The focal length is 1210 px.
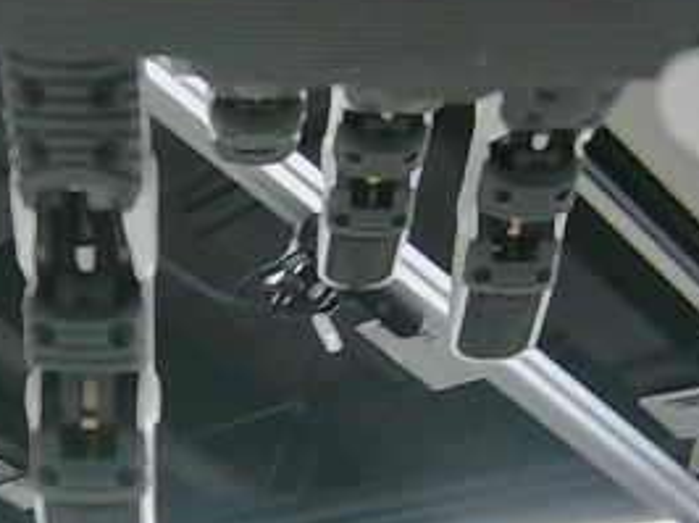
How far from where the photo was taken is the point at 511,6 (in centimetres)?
9.6

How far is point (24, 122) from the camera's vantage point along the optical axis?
128 millimetres

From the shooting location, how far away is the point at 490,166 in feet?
0.710

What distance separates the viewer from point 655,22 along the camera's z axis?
0.320ft

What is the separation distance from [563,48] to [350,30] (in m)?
0.017

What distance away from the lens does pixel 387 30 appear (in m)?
0.099

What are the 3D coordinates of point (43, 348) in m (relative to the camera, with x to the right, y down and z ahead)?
(-0.042, 0.012, 0.163)

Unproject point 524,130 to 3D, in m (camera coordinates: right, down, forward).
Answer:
(0.027, -0.021, 0.198)

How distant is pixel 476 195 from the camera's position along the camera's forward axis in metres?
0.222

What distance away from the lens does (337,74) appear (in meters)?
0.104

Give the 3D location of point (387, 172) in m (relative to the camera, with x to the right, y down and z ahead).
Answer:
(0.007, -0.016, 0.223)

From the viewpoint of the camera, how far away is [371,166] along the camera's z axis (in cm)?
22.2

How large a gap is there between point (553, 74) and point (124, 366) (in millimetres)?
83

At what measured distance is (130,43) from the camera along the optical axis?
0.102m
